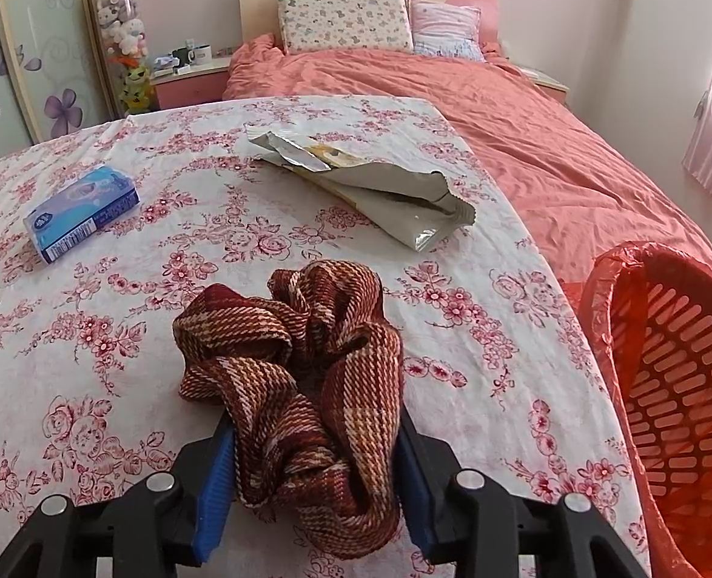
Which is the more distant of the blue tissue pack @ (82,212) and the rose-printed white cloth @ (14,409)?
Looks like the blue tissue pack.
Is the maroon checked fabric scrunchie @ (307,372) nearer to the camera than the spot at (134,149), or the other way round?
The maroon checked fabric scrunchie @ (307,372), it seems.
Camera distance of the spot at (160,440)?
11.3cm, roughly.
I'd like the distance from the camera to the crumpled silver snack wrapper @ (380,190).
Estimated at 19.3cm.
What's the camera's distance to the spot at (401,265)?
The spot at (401,265) sits about 18.2cm away.
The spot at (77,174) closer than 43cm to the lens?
Yes
